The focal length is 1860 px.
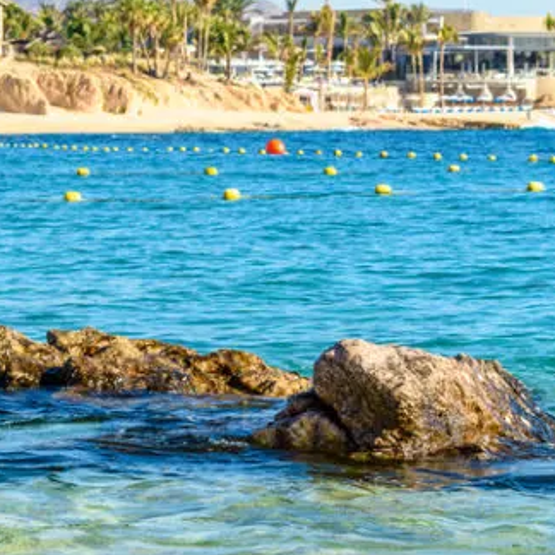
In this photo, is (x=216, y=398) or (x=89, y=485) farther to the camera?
(x=216, y=398)

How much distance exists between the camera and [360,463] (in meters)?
11.9

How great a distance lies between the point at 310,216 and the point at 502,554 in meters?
34.4

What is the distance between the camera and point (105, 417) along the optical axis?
13.8 metres

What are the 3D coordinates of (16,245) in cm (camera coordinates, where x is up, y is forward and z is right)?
(58, 3395, -478)

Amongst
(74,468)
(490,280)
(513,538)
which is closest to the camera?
(513,538)

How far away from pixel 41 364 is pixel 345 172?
57743mm

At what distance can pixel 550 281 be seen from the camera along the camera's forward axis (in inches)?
1030

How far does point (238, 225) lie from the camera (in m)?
40.5

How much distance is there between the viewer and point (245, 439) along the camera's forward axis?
12.6m

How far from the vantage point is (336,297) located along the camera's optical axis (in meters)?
24.6

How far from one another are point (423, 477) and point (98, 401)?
12.2ft

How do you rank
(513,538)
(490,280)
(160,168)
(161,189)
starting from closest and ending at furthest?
(513,538)
(490,280)
(161,189)
(160,168)

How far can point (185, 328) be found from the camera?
21.0 metres

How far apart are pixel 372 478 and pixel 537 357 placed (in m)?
6.81

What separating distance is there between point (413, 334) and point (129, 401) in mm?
6497

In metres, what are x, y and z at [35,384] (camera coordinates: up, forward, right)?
(-0.88, 15.22, -2.00)

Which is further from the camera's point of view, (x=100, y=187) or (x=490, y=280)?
(x=100, y=187)

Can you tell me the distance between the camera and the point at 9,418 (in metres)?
14.0

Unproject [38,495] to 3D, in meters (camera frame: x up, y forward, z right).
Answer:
(-1.32, 11.19, -1.45)

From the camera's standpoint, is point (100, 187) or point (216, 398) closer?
point (216, 398)

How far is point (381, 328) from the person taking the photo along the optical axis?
68.9 feet

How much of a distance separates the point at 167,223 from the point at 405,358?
29187mm
